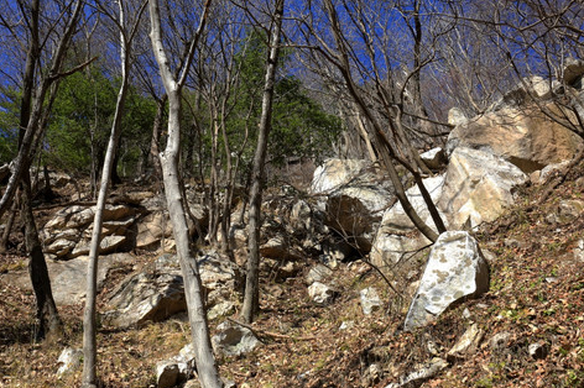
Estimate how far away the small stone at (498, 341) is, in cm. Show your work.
Endpoints: (488, 343), (512, 336)
Actual size ≈ 20.4 cm
Size in the image = √((512 - 488)² + (343 - 336)²) = 25 px
Focal length ≈ 450 px
Depth = focal length · actual size / size in the image = 450 · 20.4 / 25 = 367.2 cm
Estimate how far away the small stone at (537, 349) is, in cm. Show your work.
Endpoints: (527, 350), (548, 350)
Actual size ≈ 15.6 cm
Size in the image = 548 - 527 = 21 px
Depth = focal length · actual size / size in the image = 450 · 15.6 / 21 = 334.3 cm
